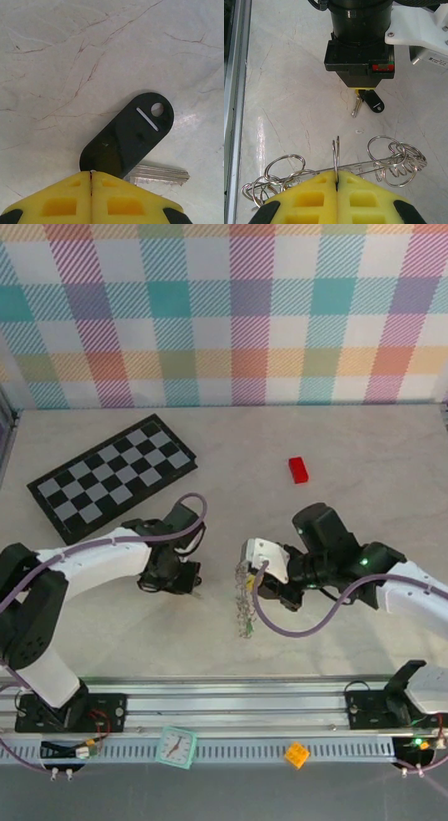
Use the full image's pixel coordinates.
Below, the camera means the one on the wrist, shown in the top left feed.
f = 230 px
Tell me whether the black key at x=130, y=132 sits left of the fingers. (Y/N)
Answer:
N
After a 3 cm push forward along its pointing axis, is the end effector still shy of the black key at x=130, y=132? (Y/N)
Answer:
N
